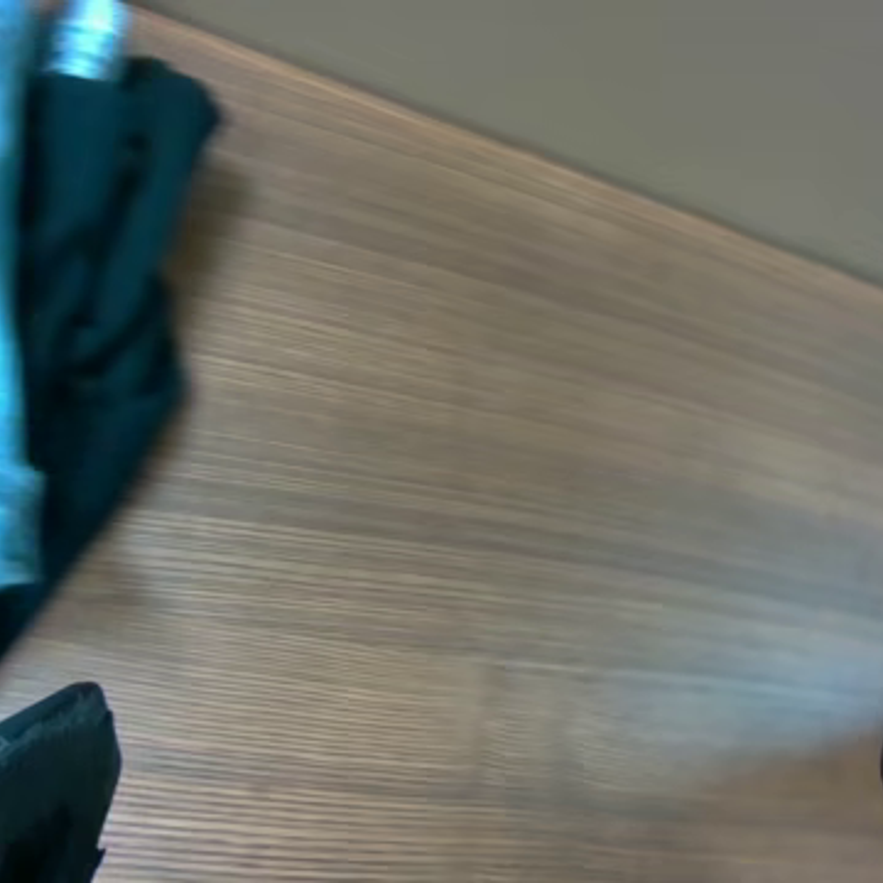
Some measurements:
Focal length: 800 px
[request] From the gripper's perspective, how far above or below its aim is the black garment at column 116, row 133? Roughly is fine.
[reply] 0.05 m up relative to the gripper axis.
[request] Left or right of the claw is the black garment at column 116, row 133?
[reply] Pretty sure it's left.
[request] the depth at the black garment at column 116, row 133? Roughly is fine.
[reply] It's 0.29 m away.
